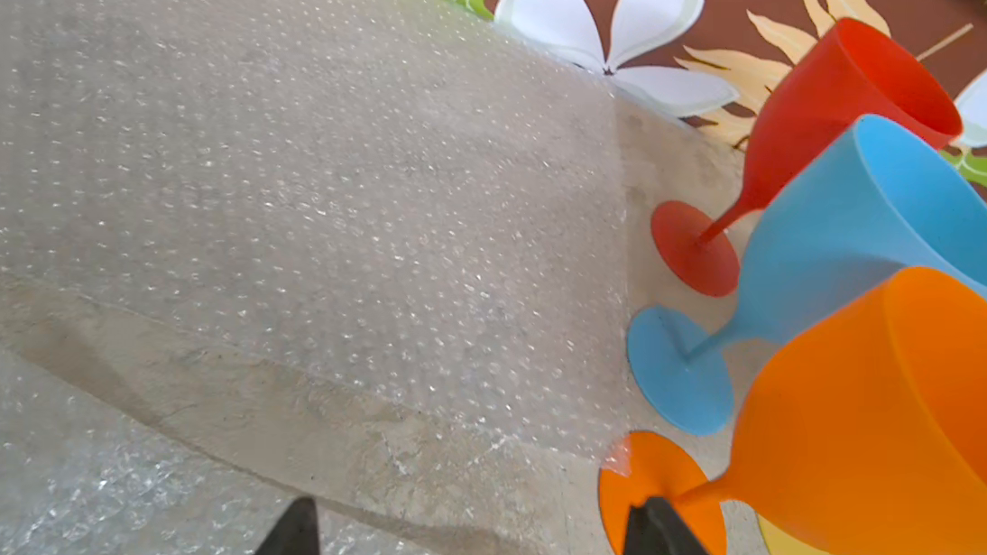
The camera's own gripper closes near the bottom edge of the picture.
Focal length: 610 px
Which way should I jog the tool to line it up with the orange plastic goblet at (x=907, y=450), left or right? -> Right, as far as I can tell.
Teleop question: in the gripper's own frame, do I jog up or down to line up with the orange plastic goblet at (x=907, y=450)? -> The gripper should go down.
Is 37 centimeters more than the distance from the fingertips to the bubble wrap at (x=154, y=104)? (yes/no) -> Yes.
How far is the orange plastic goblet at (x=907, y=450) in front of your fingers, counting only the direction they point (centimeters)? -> The orange plastic goblet at (x=907, y=450): 6.4 centimeters.
